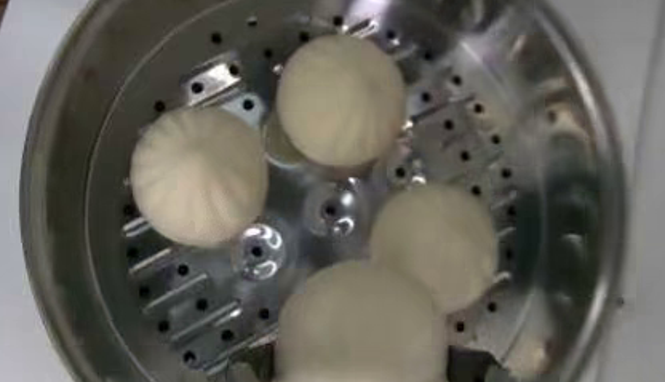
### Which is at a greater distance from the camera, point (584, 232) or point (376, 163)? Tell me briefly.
That would be point (376, 163).

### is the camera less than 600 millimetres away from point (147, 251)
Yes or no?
yes

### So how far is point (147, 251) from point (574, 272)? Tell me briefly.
Approximately 238 millimetres.

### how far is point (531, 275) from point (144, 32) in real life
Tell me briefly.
It's about 263 millimetres.

